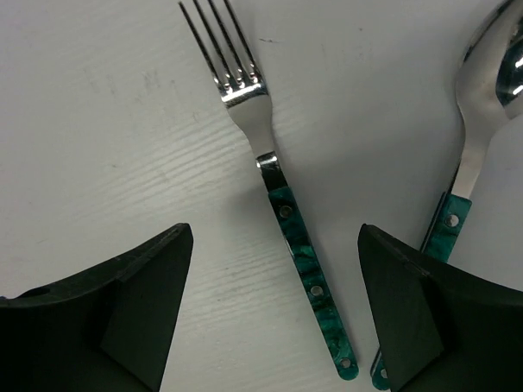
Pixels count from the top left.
**Question:** Which way, left or right, would the fork near (240, 85) travel in the picture if someone kicked it straight at the spoon near (503, 74)?
**Answer:** right

**Question:** Viewed from the camera, which direction does the spoon near (503, 74) move if it trades places with the fork near (240, 85): right or left?
**Answer:** left

